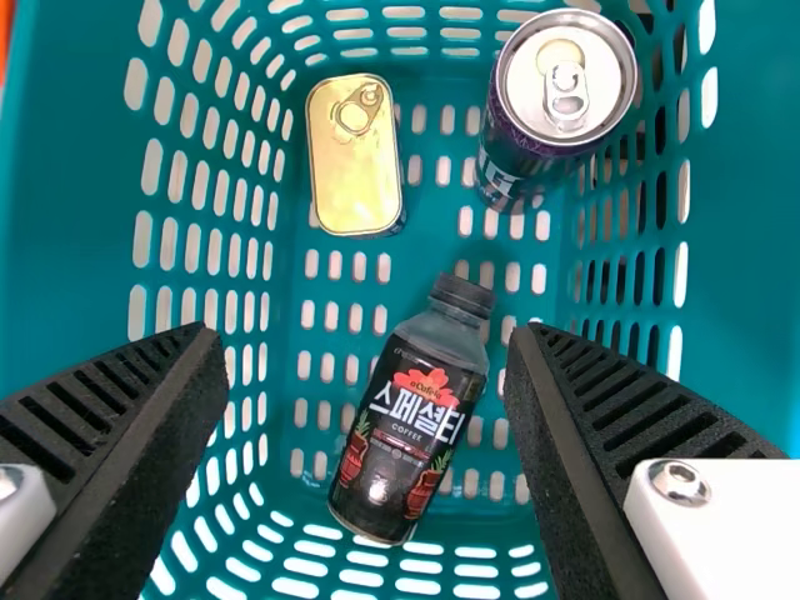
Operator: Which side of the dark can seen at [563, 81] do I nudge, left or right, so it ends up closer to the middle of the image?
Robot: Right
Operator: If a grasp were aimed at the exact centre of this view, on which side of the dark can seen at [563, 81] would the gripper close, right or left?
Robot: Left
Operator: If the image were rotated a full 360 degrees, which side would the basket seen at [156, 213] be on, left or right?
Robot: Left
